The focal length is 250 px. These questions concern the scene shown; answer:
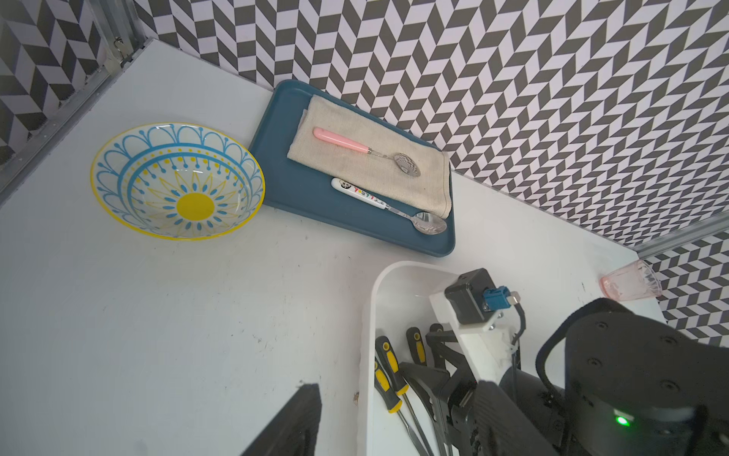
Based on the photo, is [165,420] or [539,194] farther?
[539,194]

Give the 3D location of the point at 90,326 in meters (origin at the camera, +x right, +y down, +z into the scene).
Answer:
(-0.246, 0.070, 0.215)

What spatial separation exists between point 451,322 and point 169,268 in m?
0.276

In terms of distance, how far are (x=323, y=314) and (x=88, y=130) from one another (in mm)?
315

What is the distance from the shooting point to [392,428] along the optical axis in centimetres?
27.9

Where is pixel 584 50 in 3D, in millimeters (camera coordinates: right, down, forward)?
(288, -249, 358)

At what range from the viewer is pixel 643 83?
39.1 cm

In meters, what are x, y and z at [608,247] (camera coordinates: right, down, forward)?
(0.635, 0.022, 0.705)

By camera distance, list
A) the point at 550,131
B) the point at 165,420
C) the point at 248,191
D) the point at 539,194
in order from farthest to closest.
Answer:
the point at 539,194 → the point at 550,131 → the point at 248,191 → the point at 165,420

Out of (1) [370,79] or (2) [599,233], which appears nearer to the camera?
(1) [370,79]

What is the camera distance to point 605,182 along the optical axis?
560 mm

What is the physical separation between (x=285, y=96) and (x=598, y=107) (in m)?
0.514

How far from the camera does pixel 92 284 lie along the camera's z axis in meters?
0.227

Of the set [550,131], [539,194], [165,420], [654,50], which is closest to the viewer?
[165,420]

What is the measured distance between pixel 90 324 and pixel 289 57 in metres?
0.374

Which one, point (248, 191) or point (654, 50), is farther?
point (654, 50)

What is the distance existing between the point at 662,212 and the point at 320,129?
0.840m

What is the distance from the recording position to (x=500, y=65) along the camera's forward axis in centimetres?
37.8

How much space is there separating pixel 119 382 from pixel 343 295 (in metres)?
0.207

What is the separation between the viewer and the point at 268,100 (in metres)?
0.398

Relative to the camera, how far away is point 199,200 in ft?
0.933

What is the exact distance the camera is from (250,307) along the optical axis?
0.270 meters

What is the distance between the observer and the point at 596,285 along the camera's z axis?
1.968 feet
